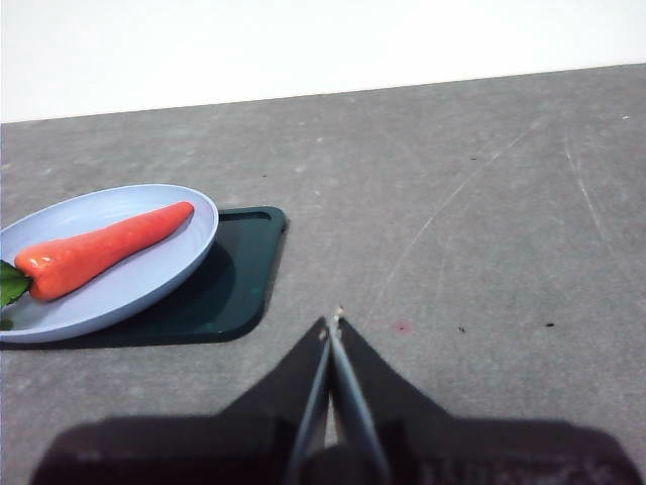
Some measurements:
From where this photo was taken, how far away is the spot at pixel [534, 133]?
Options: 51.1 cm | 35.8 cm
51.1 cm
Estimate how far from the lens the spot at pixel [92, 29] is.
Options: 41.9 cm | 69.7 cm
69.7 cm
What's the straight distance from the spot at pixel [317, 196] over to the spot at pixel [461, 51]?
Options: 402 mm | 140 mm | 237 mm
402 mm
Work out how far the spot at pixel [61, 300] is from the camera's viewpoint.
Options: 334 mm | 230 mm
334 mm
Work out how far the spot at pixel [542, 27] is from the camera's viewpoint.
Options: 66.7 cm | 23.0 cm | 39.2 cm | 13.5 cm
66.7 cm
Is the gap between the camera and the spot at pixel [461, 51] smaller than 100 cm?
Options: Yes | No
Yes
